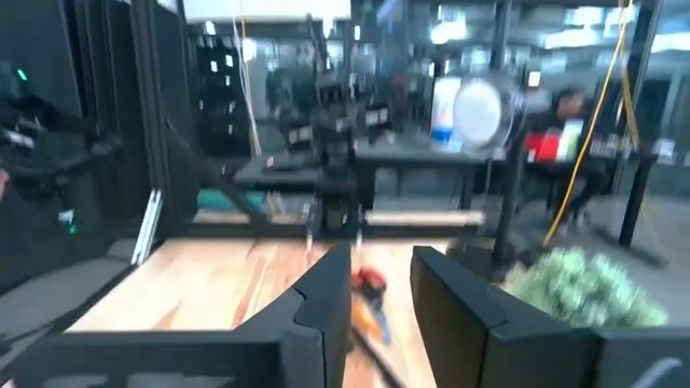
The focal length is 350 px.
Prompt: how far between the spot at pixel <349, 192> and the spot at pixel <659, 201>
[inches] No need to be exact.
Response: approx. 163 in

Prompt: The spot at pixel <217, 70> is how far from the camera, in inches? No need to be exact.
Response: approx. 121 in

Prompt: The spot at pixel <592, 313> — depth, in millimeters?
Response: approx. 330 mm

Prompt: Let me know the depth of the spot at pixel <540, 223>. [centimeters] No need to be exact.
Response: approx. 306 cm

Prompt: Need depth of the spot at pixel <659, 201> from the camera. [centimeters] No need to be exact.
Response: approx. 348 cm

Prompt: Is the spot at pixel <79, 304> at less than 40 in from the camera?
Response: yes

